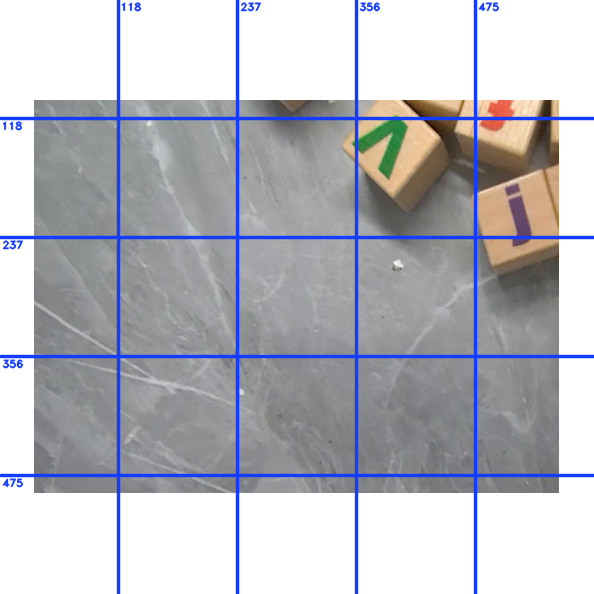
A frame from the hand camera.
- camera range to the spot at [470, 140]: 20.7 cm
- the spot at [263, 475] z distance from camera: 26.4 cm
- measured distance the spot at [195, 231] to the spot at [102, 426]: 10.1 cm
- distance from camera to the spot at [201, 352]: 28.1 cm
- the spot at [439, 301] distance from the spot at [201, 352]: 11.7 cm
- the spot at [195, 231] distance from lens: 28.6 cm
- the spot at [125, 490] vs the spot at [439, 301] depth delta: 5.8 cm
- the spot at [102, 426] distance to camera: 30.0 cm
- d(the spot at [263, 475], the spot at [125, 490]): 7.2 cm
